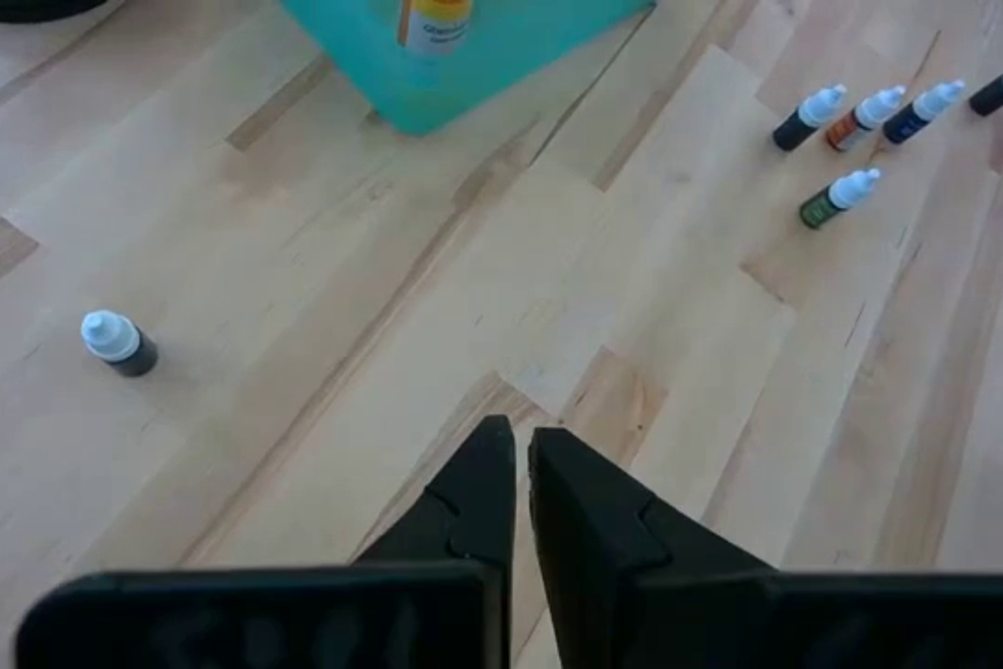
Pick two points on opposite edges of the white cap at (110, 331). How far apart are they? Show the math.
Physical span ≈ 1.9 cm
Opposite edges: (98, 357), (120, 314)
Apparent span = √((120 − 98)² + (357 − 314)²) = 48 px
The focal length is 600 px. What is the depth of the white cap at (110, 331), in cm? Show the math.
Distance from the camera = focal length × physical span ÷ apparent span = 600 × 1.9 ÷ 48 = 23.8 cm
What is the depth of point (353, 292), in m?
0.295
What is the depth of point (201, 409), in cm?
26.3
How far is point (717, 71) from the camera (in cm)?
39.4
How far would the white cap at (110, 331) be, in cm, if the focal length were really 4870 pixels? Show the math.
Distance from the camera = focal length × physical span ÷ apparent span = 4870 × 1.9 ÷ 48 = 192.8 cm
